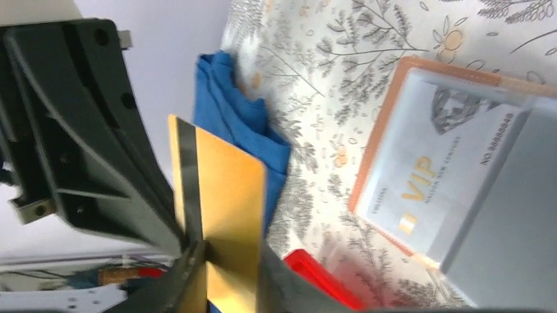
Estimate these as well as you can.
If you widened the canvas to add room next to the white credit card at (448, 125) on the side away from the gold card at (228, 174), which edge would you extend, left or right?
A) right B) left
A

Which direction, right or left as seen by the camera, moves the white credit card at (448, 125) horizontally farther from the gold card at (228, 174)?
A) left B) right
B

